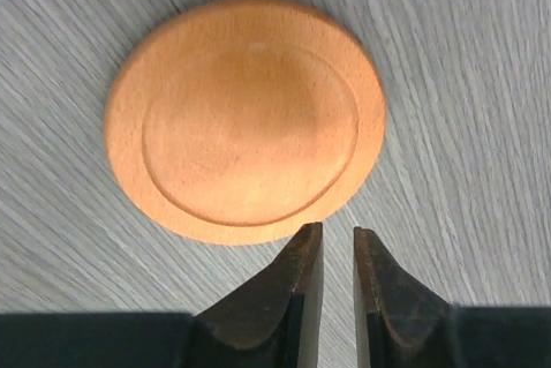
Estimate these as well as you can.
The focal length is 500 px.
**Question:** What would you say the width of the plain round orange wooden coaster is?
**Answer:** approx. 8.8cm

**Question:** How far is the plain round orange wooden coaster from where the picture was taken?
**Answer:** approx. 15.7cm

